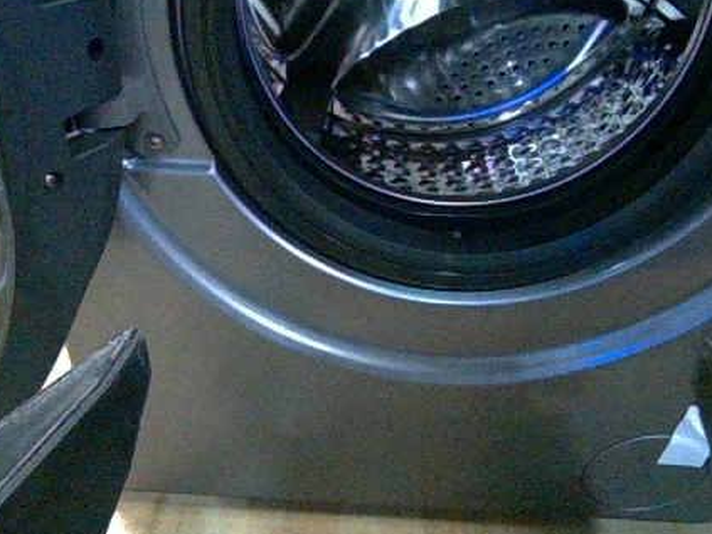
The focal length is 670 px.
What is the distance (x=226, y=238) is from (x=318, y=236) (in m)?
0.07

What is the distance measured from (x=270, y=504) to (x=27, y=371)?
1.221 feet

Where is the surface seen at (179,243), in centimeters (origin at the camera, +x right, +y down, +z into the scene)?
(-13.0, -1.8, 49.2)

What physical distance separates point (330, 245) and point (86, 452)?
16.89 inches

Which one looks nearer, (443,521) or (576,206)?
(576,206)

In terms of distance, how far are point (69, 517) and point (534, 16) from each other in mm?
646

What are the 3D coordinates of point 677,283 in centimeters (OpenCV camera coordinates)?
(23.7, 1.2, 49.6)

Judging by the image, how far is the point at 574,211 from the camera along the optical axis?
1.712 feet

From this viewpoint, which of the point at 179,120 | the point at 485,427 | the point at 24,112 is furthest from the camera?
the point at 485,427

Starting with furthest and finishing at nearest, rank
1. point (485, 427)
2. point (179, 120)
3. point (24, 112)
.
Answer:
1. point (485, 427)
2. point (179, 120)
3. point (24, 112)

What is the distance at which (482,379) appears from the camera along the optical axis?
1.804 feet

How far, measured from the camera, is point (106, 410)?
0.09m

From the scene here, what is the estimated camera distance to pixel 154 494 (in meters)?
0.70

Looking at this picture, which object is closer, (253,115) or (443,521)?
(253,115)

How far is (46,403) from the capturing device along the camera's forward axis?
0.265ft

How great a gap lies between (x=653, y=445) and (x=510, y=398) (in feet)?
0.47

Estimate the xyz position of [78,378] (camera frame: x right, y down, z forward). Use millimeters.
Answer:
(-35, 14, 85)

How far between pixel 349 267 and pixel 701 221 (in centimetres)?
25.2

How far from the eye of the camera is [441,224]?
542mm

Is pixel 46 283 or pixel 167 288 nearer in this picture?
pixel 46 283

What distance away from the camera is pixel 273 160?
470 millimetres

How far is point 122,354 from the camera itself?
9.0 cm

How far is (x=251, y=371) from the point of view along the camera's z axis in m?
0.56
